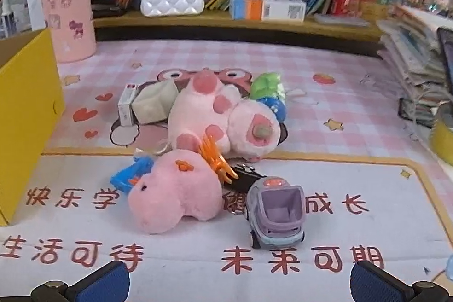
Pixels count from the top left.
Scanning sideways across the image, starting from which edge, right or left, would the pink canister turn up later?
Right
If every pixel's y is replaced by the image height minus y, which side of the purple toy car does the pink canister land on, left or right?
Left
If a robot wrongly reported which side of the small pink plush at pixel (170, 198) the purple toy car is on, what did it report, left or right?
Left
